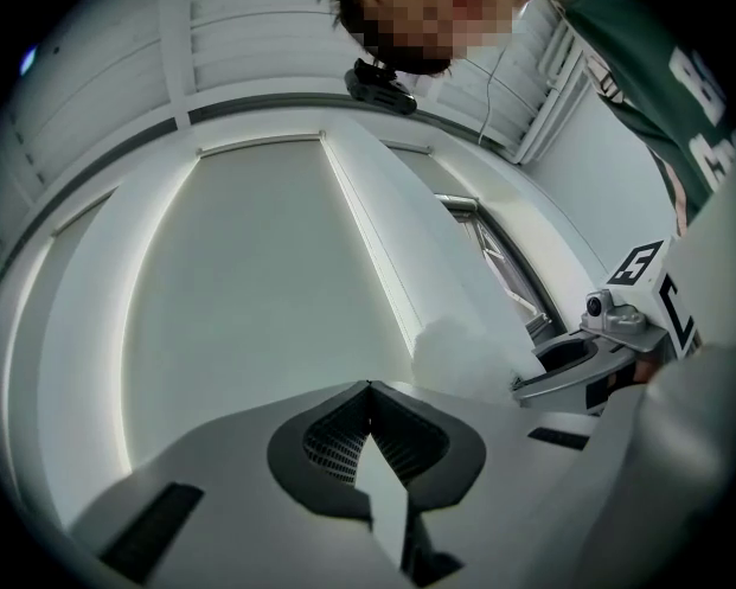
Could you work out the distance between the point at (315, 257) and the point at (376, 341), in metres?
0.26

What's the distance to the point at (474, 148) from the camera position, in metres?
0.96

How far does the camera sit from the point at (359, 179), in metres?
0.51

Who is nearer to the camera, the point at (472, 269) or the point at (315, 257)?
point at (472, 269)

between the point at (203, 308) and the point at (242, 200) which is further from camera
point at (242, 200)

How far into the scene is the point at (376, 341), counting from the camera, in metres?
0.38

How far from the point at (242, 200) is the point at (474, 148), in metres?
1.47

Q: distance between the point at (472, 269) and the point at (203, 308), in metres?
0.57

